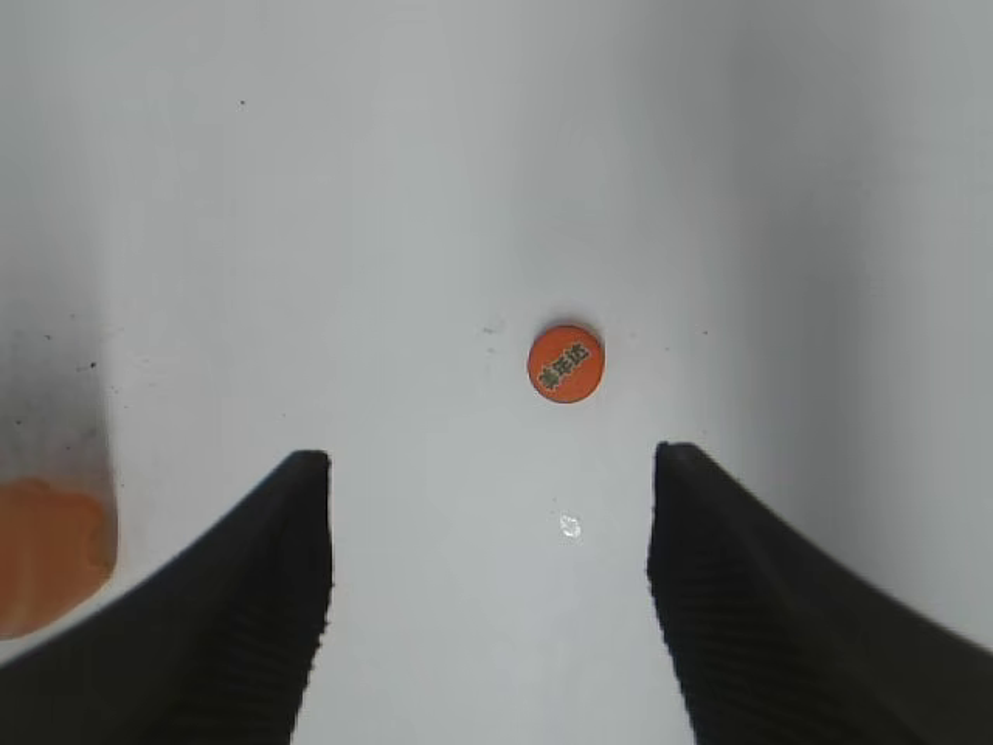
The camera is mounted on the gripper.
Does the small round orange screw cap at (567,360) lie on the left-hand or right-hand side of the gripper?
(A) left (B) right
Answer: B
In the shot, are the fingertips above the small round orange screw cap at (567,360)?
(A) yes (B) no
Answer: B
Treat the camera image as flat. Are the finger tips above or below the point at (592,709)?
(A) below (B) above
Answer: B
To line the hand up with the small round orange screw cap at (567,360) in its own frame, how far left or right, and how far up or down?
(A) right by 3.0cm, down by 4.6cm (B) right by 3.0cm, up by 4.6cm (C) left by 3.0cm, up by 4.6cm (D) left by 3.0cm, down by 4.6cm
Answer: A
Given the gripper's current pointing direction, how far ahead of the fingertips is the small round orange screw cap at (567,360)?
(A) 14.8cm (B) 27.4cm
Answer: A
